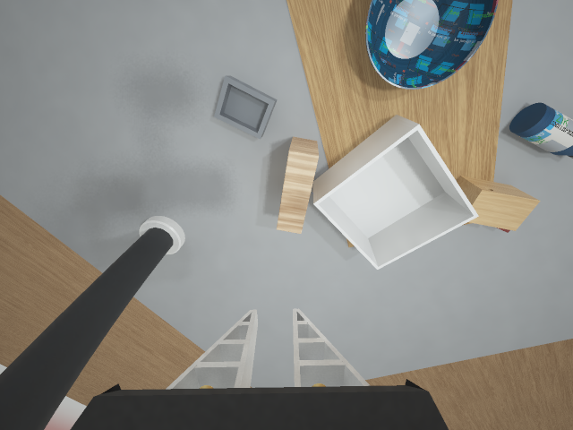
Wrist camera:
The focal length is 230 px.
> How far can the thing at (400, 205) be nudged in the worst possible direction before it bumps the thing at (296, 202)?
roughly 8 mm
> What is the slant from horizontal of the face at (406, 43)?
roughly 0 degrees
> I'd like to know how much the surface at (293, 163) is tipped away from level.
roughly 0 degrees
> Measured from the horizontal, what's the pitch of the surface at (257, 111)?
roughly 0 degrees
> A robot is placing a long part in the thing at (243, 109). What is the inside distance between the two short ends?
roughly 62 mm
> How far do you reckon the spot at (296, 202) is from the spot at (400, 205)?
roughly 209 mm
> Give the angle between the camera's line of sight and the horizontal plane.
roughly 59 degrees
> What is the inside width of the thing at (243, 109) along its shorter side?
roughly 45 mm
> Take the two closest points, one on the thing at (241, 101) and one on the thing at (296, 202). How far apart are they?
roughly 45 mm
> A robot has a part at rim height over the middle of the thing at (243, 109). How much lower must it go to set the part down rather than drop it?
roughly 20 mm
